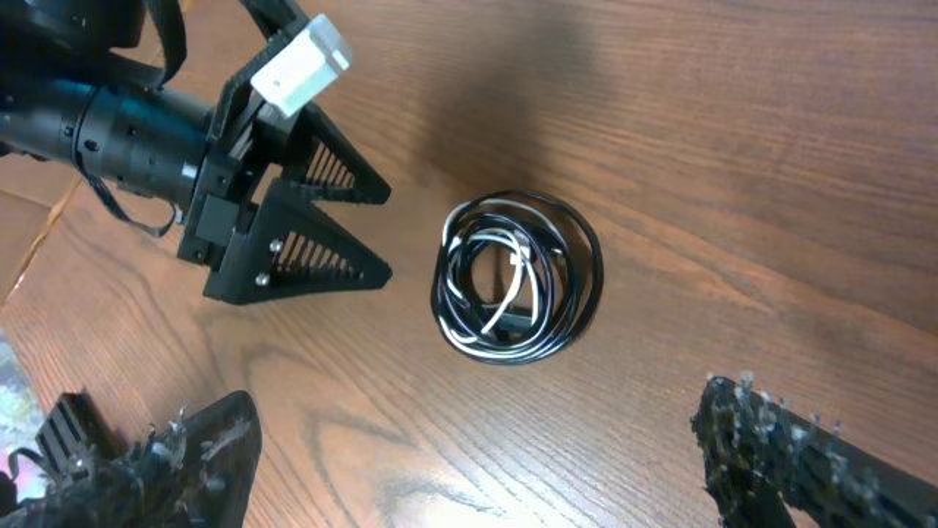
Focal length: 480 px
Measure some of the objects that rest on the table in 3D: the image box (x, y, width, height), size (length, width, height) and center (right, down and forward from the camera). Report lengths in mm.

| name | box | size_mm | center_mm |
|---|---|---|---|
| coiled black cable | [431, 191, 173, 174] | [129, 115, 28] | [32, 5, 336] |

